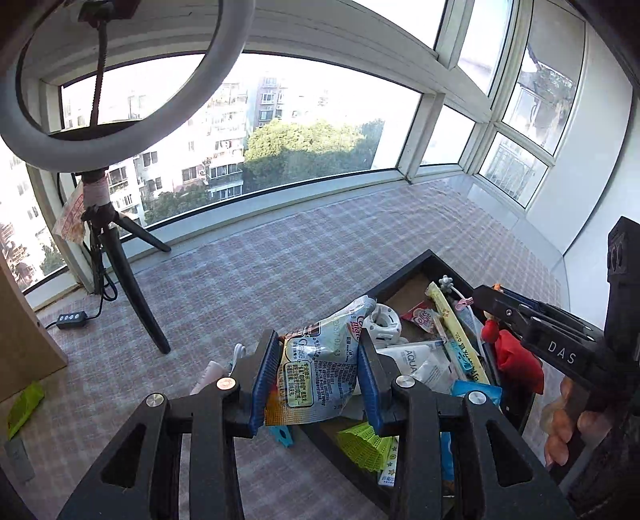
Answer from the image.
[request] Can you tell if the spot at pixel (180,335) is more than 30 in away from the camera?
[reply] No
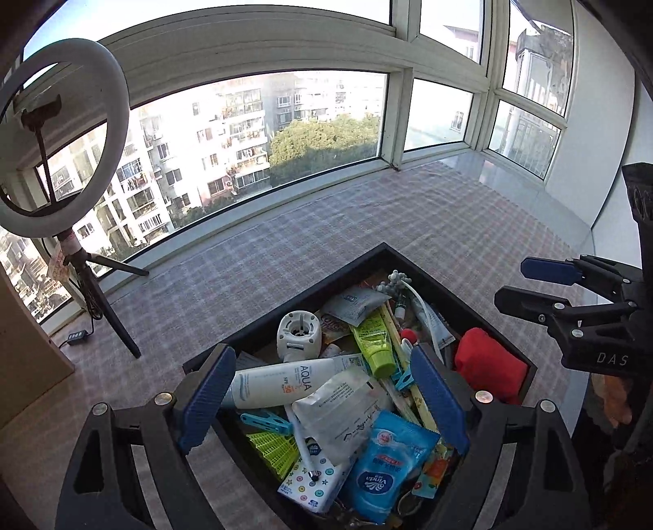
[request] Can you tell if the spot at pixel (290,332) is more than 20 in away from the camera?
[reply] No
